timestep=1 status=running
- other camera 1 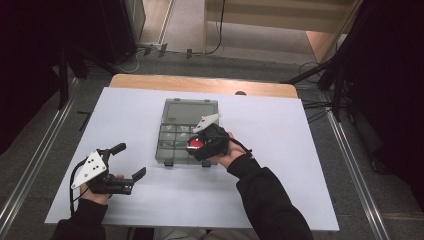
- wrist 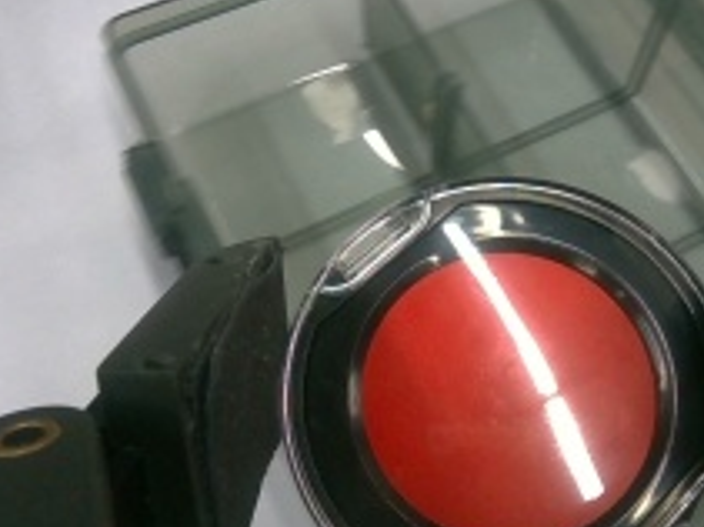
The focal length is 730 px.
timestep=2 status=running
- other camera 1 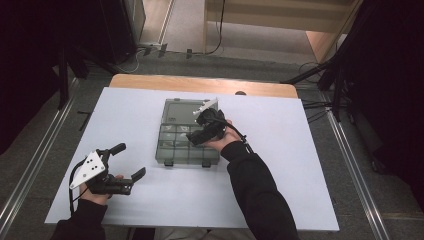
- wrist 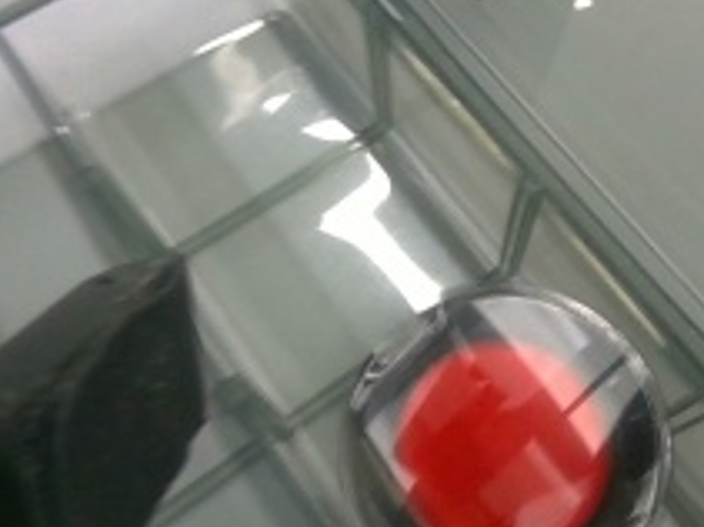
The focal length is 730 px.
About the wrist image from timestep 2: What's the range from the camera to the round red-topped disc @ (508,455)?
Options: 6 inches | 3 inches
6 inches
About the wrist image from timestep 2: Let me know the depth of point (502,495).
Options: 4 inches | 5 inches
5 inches
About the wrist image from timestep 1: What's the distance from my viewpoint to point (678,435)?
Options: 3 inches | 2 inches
3 inches
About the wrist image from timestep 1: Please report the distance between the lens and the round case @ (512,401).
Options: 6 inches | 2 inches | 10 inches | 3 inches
3 inches
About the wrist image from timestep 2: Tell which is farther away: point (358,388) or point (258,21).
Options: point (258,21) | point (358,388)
point (258,21)
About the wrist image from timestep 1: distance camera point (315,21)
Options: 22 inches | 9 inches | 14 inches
9 inches
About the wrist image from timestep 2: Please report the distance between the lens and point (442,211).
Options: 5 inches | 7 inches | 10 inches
7 inches
